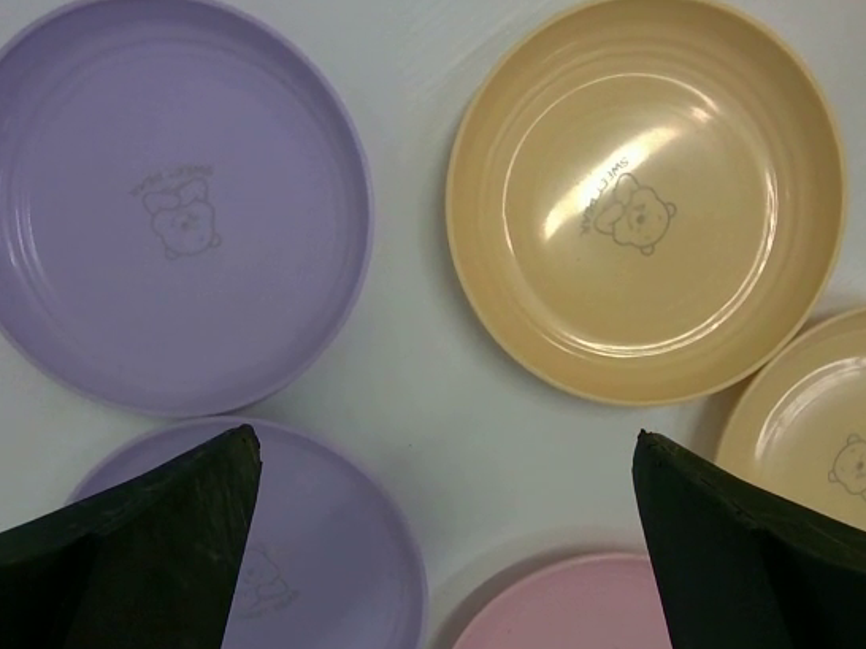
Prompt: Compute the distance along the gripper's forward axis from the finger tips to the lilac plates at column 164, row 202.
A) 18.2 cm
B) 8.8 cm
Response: A) 18.2 cm

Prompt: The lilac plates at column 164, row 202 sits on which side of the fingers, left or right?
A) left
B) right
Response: A) left

